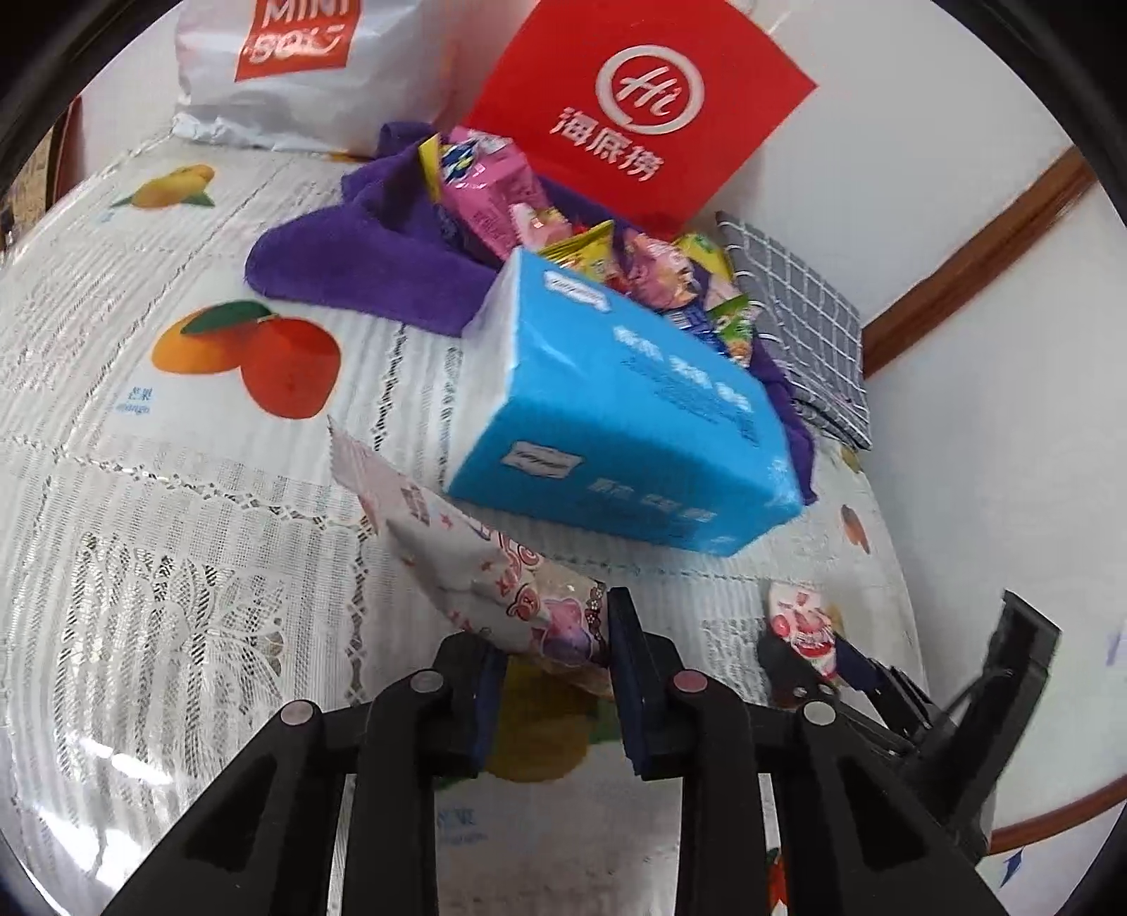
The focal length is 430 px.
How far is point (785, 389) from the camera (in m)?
0.32
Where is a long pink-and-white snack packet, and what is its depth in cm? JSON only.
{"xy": [494, 586], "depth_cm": 8.9}
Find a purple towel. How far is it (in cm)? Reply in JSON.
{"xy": [377, 252], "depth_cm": 14.9}
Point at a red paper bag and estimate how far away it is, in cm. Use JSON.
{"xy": [624, 144], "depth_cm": 26.9}
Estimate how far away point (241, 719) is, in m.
0.08
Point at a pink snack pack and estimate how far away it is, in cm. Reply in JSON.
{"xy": [487, 176], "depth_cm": 18.4}
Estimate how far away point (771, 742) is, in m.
0.06
